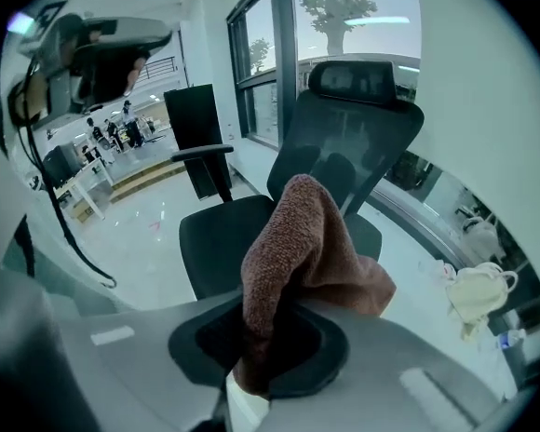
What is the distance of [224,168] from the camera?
54.13 inches

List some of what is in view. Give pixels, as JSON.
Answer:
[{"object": "cloth", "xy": [297, 257]}]

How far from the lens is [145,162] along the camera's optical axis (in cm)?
209.6

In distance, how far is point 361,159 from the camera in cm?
40.4

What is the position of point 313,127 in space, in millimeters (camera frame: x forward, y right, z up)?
(522, 181, 372)

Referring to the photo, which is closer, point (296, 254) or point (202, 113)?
point (296, 254)

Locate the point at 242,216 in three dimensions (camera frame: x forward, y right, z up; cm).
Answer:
(59.2, -11.7, -0.2)

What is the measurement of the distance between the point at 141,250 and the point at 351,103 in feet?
5.754

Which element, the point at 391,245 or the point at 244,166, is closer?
the point at 391,245

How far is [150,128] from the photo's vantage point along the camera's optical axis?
11.612 ft

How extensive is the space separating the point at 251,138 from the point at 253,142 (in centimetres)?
15.6

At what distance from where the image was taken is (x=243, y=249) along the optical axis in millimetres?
480

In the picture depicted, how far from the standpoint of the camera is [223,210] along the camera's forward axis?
601 millimetres

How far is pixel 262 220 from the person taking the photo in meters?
0.587

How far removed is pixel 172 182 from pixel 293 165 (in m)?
1.976

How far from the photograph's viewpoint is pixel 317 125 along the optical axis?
510 mm

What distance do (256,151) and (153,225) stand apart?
1.320m

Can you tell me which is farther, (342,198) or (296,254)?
(342,198)
